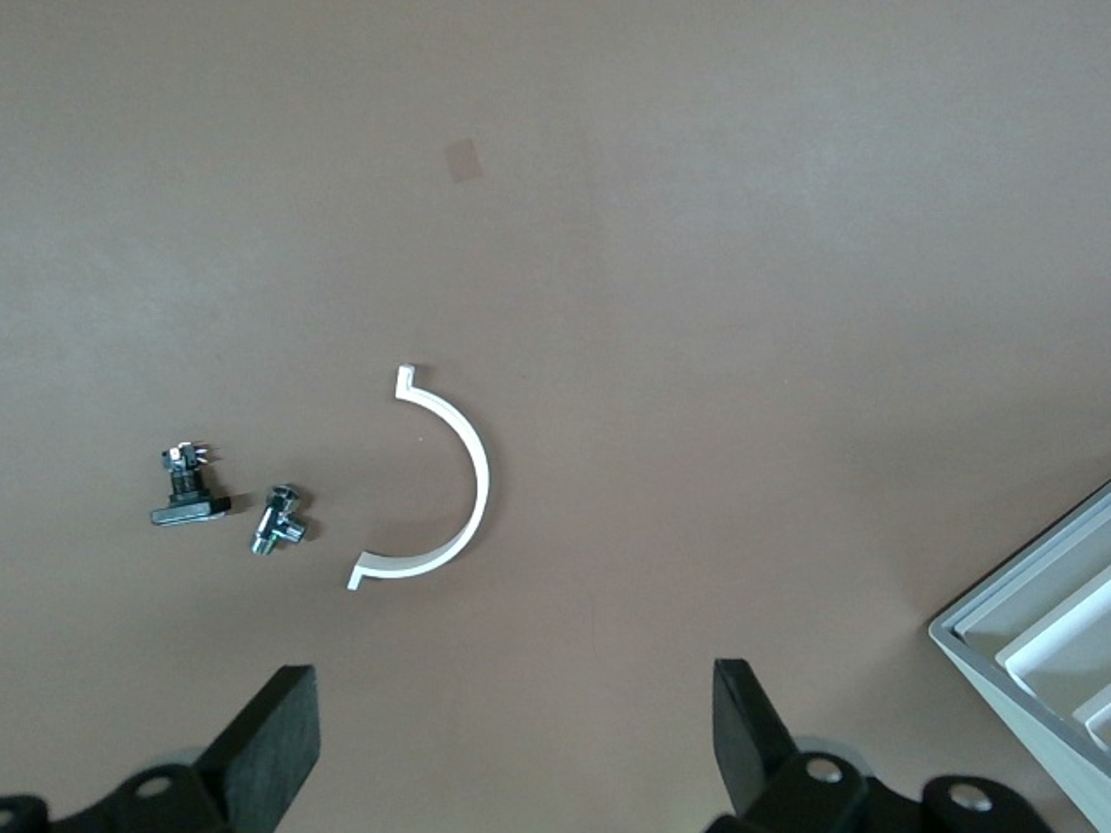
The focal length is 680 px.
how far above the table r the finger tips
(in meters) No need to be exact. 0.40
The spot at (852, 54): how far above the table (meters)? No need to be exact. 0.00
